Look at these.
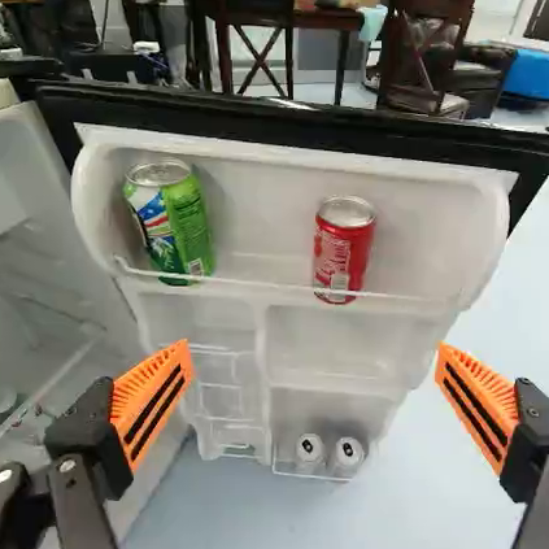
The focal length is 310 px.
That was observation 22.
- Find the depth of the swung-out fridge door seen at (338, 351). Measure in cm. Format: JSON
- {"result_cm": 46.0}
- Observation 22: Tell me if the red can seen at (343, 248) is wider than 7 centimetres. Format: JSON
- {"result": false}
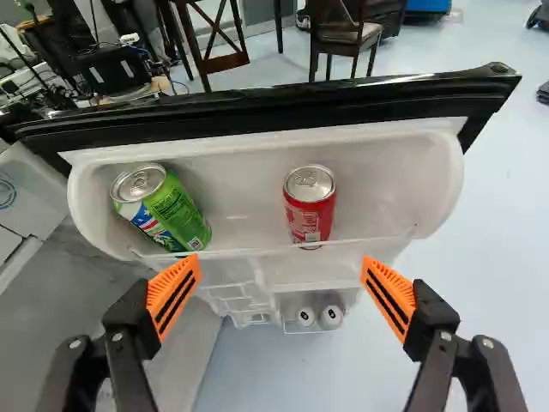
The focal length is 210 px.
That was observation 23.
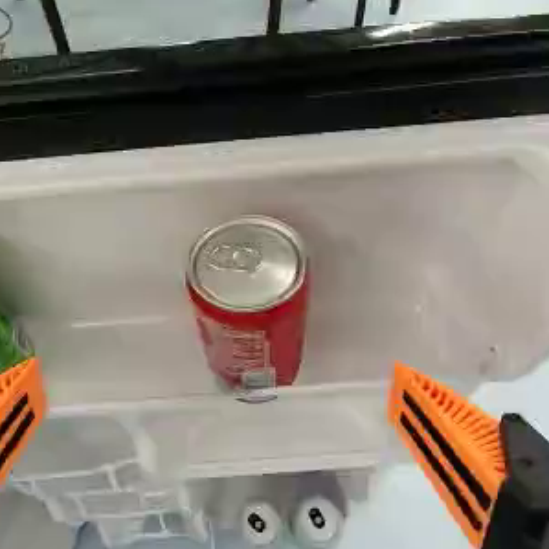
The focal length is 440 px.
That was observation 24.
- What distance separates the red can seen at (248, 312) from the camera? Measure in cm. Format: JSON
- {"result_cm": 18.2}
